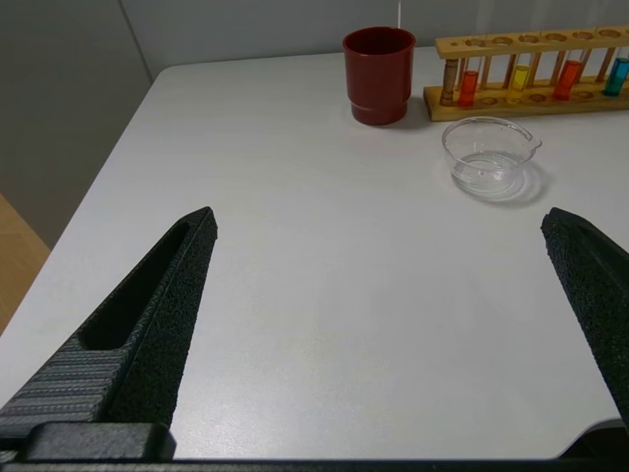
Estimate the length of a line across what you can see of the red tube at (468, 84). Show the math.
Physical span: about 4.1 cm
Edge pixels: (464, 106), (471, 70)
Span in pixels = sqrt((471 - 464)^2 + (106 - 70)^2) = 37 px
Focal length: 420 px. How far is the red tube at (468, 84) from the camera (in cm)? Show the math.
Distance from the camera = focal length * physical span / span in pixels = 420 * 4.1 / 37 = 46.5 cm
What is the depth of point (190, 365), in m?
0.307
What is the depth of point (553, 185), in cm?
41.5
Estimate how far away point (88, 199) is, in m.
0.452
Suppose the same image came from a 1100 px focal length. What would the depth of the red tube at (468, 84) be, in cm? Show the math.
Distance from the camera = focal length * physical span / span in pixels = 1100 * 4.1 / 37 = 121.9 cm
